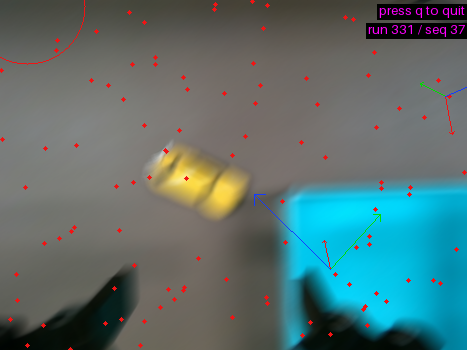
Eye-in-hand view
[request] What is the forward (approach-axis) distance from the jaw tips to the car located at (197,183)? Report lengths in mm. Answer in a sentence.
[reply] For the fingertips to be even with the car located at (197,183), the arm must advance 156mm.
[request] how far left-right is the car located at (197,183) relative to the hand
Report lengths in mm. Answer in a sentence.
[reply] I need to move sideways to line up with the car located at (197,183), and the move is 30mm to the left.
